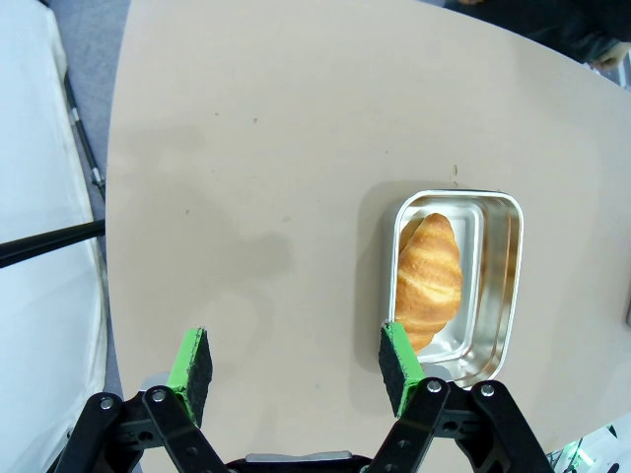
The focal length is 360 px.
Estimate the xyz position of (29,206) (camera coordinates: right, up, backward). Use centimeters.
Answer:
(-81.5, 10.0, -78.4)

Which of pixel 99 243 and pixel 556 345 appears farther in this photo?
pixel 99 243

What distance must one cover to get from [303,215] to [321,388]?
0.560 feet

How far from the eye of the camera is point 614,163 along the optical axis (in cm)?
35.6

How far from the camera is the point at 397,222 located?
273mm

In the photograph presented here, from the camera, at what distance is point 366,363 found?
335 millimetres

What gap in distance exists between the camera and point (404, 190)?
0.31 m

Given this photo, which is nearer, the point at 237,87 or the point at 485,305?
the point at 237,87

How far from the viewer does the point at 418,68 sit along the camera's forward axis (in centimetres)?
29.7

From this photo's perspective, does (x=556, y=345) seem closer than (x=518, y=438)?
No

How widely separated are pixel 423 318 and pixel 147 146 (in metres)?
0.27

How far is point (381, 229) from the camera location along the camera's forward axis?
31.5 cm

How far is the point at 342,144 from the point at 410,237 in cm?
10.1

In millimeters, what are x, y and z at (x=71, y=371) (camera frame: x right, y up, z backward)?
(-859, -461, -995)

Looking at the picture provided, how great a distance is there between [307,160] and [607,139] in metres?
0.41

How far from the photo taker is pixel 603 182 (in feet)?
1.17

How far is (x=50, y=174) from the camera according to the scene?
0.89m
